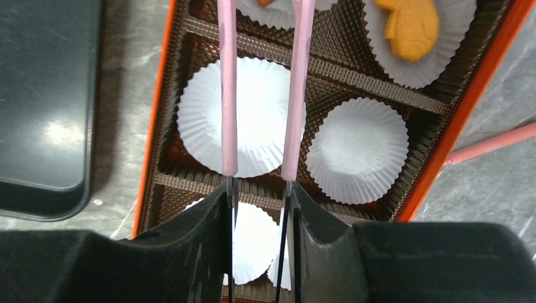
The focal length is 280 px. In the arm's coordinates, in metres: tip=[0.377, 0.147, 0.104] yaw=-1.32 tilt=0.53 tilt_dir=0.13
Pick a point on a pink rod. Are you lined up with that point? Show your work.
Pink rod: pixel (518, 135)
Where the gripper would land: (259, 141)
Offset right in the image ≈ 0.243 m
Offset up in the image ≈ -0.006 m, after correcting for the viewing angle (in raw pixels, the point is above the landing spot)
Image right, in the arm's axes = (cos(yaw), sin(yaw)) = (cos(-1.32), sin(-1.32)) = (0.248, -0.969)
Image up, in the arm's axes = (-sin(yaw), cos(yaw)) = (0.969, 0.248)
Move = offset right × image right + offset up × image up = 0.243 × (0.248, -0.969) + (-0.006) × (0.969, 0.248) = (0.054, -0.237) m
Goal = tip + move = (0.377, 0.147) + (0.054, -0.237) = (0.431, -0.090) m
Distance to move = √(0.054² + (-0.237)²) = 0.243 m
Lined up (within 0.02 m)? 0.243 ≥ 0.02, so no
